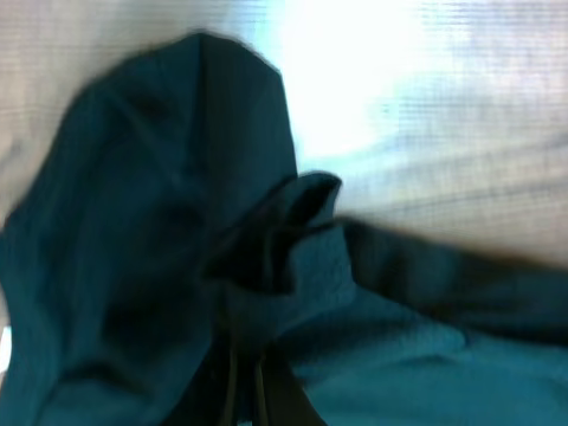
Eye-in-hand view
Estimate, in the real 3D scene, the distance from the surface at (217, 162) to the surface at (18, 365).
18.8 cm.
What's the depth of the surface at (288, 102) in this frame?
21.7 cm.
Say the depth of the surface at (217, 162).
21.1 cm.
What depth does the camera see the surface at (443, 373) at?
25.1 cm.
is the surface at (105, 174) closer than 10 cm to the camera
No.
